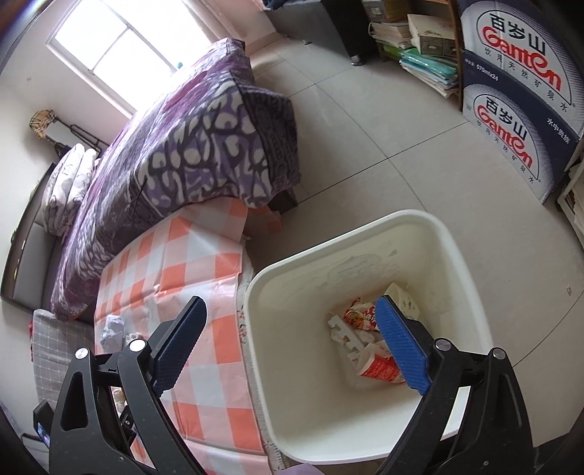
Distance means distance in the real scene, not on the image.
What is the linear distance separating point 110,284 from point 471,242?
878 millimetres

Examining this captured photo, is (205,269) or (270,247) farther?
(270,247)

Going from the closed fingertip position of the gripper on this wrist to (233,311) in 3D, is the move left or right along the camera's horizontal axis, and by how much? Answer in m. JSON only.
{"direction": "left", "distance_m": 0.070}

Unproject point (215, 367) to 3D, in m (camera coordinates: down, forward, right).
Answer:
(0.155, 0.228, -0.092)

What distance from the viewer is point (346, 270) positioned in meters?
0.276

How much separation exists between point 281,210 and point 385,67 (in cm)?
80.3

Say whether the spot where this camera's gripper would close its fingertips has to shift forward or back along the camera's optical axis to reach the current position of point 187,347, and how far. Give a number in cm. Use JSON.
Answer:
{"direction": "back", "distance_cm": 4.5}

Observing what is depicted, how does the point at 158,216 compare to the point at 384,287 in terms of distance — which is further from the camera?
the point at 158,216

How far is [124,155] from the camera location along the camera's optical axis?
1.780 feet

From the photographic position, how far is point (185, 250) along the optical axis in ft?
1.138

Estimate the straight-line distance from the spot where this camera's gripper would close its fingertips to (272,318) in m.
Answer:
0.152

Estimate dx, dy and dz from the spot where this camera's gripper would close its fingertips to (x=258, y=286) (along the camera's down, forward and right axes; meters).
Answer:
(0.017, 0.119, -0.039)

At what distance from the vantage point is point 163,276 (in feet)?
1.088

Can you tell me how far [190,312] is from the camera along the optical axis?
92mm

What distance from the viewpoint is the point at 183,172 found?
384 mm

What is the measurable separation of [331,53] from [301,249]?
1.154 meters

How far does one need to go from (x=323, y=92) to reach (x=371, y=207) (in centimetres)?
60.9

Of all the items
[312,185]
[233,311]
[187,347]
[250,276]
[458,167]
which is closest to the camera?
[187,347]

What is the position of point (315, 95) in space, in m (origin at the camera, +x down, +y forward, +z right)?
(-0.595, 0.801, 0.099)

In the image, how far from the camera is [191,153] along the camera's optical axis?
365mm

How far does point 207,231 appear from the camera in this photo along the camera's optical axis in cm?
37.2

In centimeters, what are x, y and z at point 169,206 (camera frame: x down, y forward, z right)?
(-6.8, 42.7, -26.2)

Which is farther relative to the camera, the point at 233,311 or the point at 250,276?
the point at 250,276

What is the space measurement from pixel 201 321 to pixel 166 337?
2.7 cm

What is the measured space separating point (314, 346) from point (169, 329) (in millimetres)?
306

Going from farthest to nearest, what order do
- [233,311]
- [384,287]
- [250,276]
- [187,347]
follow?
[384,287] → [250,276] → [233,311] → [187,347]

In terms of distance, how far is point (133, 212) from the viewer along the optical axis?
16.90 inches
